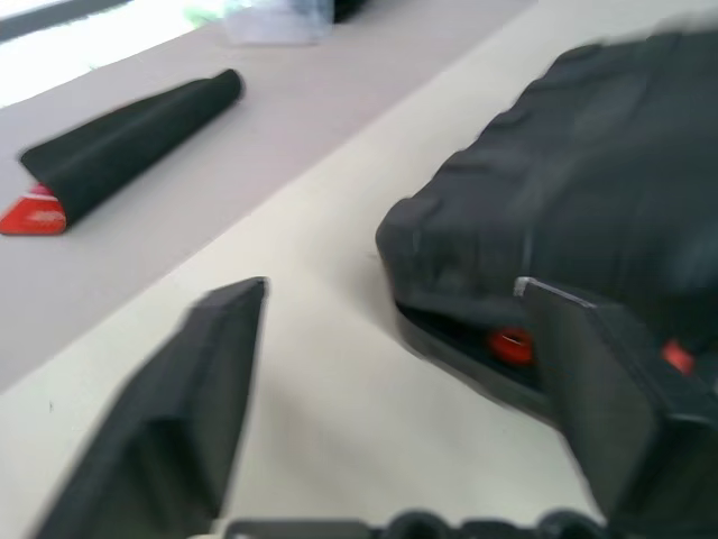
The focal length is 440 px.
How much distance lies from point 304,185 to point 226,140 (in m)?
0.100

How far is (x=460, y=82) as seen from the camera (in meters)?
0.381

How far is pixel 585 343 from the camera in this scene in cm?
7.7

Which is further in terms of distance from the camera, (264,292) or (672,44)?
(672,44)

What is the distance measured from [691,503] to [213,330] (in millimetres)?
76

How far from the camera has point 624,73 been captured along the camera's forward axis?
0.629 feet

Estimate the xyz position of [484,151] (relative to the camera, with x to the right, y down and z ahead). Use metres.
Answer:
(0.051, -0.049, 0.180)

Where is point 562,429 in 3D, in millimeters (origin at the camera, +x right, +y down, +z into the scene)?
(39, 30, 84)

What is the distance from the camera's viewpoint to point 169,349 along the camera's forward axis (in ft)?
0.234

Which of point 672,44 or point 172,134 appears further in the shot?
point 172,134

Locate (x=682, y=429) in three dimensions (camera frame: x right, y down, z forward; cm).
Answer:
(4.4, 2.2, 6.0)

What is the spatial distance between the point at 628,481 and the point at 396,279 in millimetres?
119

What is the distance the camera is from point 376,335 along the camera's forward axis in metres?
0.207

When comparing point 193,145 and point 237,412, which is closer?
point 237,412

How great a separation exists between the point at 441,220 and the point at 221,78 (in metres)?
0.295

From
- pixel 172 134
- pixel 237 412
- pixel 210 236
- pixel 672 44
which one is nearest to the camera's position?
pixel 237 412

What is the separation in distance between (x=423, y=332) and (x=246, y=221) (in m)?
0.147

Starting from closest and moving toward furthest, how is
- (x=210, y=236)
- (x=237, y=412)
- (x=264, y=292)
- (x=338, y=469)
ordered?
(x=237, y=412)
(x=264, y=292)
(x=338, y=469)
(x=210, y=236)

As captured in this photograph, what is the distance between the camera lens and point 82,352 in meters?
0.226

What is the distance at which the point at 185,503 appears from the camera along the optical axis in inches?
2.79

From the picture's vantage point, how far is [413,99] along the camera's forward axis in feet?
1.205

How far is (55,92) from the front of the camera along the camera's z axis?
440 millimetres
